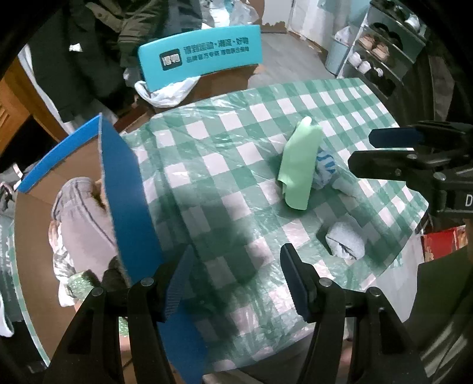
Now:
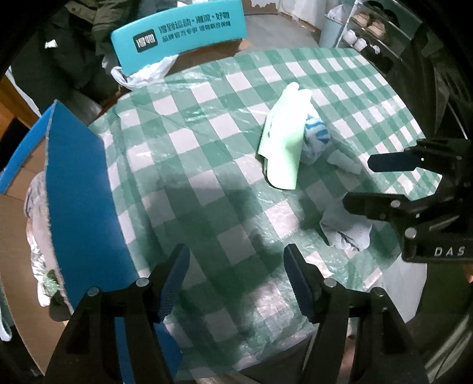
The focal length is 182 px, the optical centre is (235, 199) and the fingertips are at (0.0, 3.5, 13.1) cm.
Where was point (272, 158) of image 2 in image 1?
[289, 183]
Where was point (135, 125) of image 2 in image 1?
[170, 146]
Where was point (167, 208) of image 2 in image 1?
[203, 222]
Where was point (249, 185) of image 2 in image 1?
[270, 205]
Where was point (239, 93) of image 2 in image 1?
[261, 123]
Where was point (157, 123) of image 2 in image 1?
[191, 146]
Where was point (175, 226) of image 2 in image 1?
[211, 237]
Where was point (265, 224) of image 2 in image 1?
[282, 237]
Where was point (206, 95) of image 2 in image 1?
[233, 123]
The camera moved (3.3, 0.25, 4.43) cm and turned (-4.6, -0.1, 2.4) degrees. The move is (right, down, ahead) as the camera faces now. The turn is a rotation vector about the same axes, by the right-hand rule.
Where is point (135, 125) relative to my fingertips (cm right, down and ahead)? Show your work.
Same point in image 1: (170, 146)
Lens distortion: too large to triangulate
Estimated depth: about 20.1 cm
Right of the camera: about -13.4 cm
Down from the camera: about -9.8 cm
Offset = (right, down, depth) - fingertips = (-13.4, -9.8, 20.1) - (0.0, 3.5, 13.1) = (-13.4, -13.3, 7.0) cm
Would closing now pinch that exact spot? no
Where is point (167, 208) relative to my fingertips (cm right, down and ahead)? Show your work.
Same point in image 1: (203, 222)
Lens distortion: too large to triangulate
Estimated depth: about 18.2 cm
Right of the camera: about -7.2 cm
Down from the camera: about 1.0 cm
Offset = (right, down, depth) - fingertips = (-7.2, 1.0, 18.2) - (0.0, 3.5, 13.1) = (-7.2, -2.5, 5.1) cm
Would closing now pinch that exact spot? no
